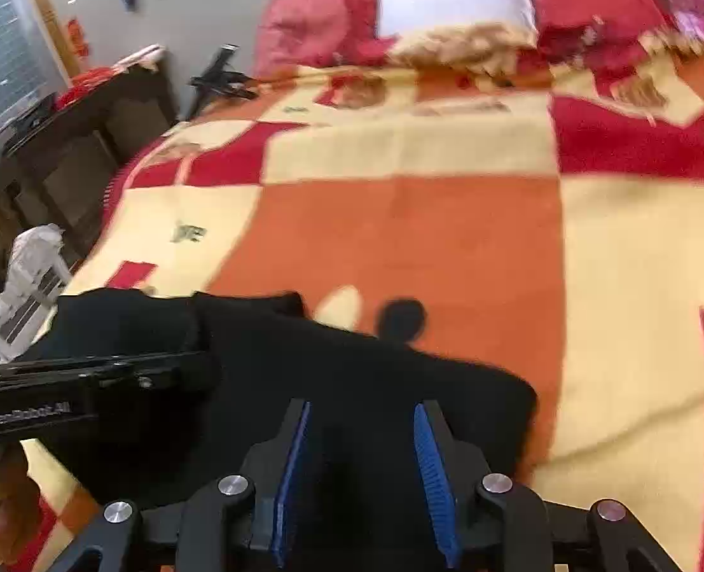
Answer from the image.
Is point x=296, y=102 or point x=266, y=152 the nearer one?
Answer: point x=266, y=152
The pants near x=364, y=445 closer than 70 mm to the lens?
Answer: no
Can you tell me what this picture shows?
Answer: A gripper with two blue-padded jaws reaches toward a dark piece of fabric on a bed with a colorful patchwork-patterned cover, with another gripper at the left.
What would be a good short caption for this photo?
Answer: Gripper over black cloth on a bed
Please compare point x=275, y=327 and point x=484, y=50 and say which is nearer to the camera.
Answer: point x=275, y=327
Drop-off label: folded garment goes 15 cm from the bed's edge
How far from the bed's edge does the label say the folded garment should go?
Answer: 15 cm
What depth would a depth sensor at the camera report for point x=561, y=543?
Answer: 57 mm
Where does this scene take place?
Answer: On a bed in a bedroom
